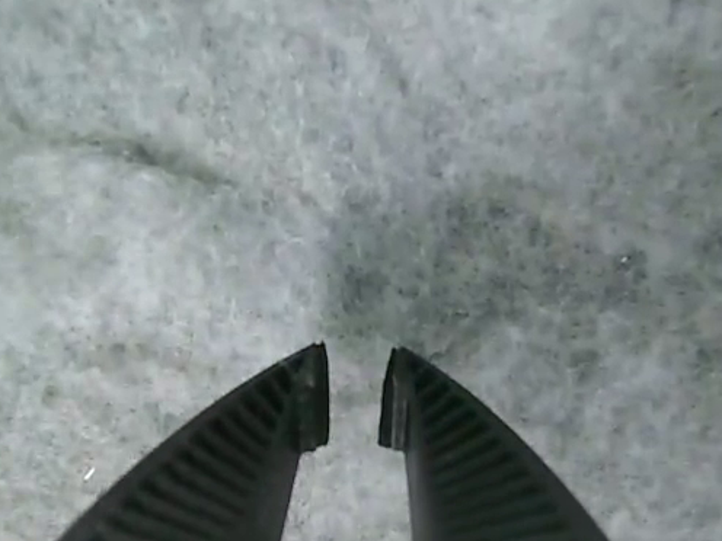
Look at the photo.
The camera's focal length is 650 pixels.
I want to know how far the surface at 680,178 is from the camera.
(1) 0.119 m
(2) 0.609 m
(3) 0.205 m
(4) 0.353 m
(1) 0.119 m
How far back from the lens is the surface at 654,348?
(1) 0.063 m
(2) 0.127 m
(2) 0.127 m
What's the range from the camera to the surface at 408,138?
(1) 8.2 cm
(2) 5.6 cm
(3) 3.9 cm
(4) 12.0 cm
(4) 12.0 cm
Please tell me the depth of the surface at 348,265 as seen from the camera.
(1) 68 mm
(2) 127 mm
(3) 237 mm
(2) 127 mm
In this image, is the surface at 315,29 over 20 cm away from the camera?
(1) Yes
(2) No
(2) No
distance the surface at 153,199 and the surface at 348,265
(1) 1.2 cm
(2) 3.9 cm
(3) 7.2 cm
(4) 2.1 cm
(2) 3.9 cm
